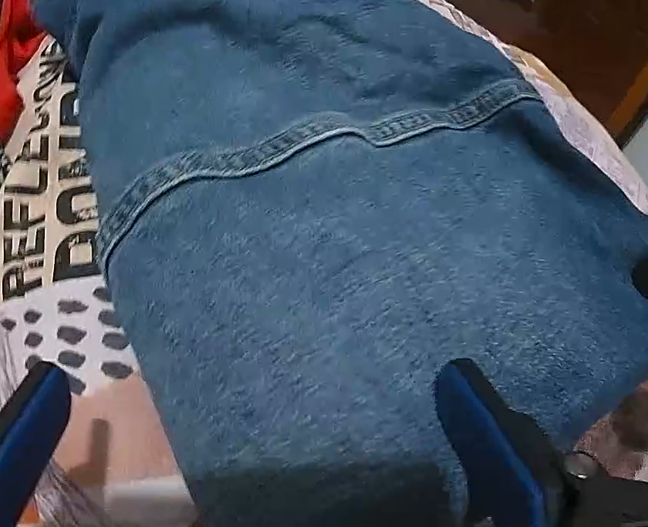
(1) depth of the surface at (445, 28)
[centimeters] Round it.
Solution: About 20 cm
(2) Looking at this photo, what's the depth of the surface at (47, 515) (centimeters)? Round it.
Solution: About 11 cm
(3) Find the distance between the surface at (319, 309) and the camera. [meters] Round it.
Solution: About 0.12 m
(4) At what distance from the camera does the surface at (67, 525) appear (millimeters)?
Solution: About 112 mm
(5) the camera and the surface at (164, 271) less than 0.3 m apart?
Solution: Yes
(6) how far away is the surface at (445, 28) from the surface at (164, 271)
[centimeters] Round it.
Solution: About 17 cm
